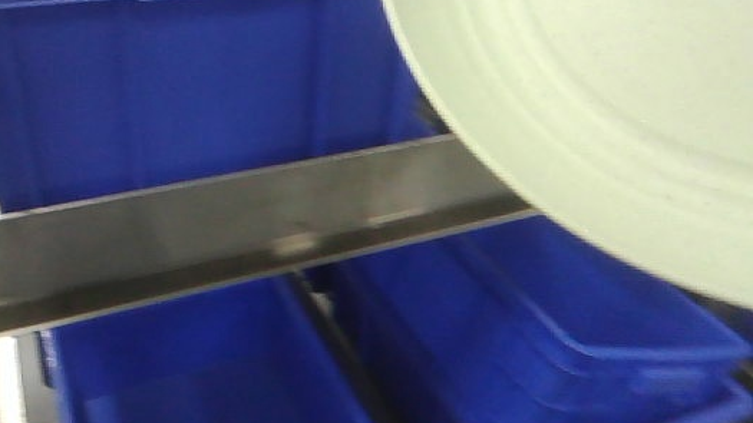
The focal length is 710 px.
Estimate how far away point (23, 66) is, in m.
0.428
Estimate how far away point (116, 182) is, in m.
0.490
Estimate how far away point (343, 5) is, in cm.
49.9
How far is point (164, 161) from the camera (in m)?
0.503
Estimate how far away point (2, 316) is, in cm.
51.5
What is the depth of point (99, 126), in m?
0.468
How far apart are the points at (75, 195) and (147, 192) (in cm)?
4.8
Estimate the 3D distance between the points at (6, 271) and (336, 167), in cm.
25.1
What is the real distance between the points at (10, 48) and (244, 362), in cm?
74.6
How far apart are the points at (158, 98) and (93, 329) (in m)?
0.566
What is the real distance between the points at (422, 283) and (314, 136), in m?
0.404
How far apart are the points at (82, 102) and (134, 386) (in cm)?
65.8
